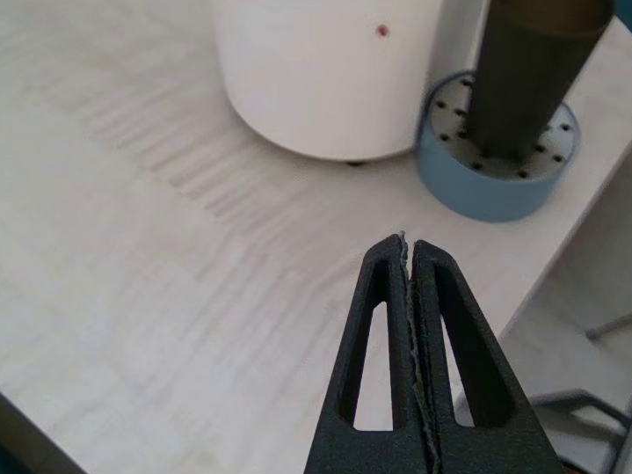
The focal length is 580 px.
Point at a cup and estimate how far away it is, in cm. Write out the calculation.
Pixel: (550, 8)
Opposite edges: (484, 31), (571, 83)
Apparent span = sqrt((571 - 484)^2 + (83 - 31)^2) = 101 px
Real span: about 6.4 cm
Distance from the camera = focal length * real span / apparent span = 580 * 6.4 / 101 = 36.8 cm
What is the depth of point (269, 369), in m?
0.381
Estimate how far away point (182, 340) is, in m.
0.388
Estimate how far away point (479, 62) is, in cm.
38.1
